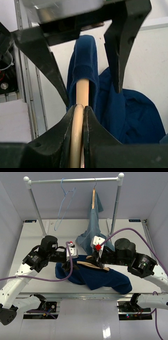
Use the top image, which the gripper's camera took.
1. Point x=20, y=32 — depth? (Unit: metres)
0.143 metres
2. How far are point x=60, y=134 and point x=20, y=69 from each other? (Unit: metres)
0.509 metres
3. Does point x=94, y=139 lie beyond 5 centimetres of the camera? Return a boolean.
true
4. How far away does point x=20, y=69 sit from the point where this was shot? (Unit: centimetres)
56.1 centimetres
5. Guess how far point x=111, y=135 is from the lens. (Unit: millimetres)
87 millimetres
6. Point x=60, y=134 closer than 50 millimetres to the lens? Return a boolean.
false
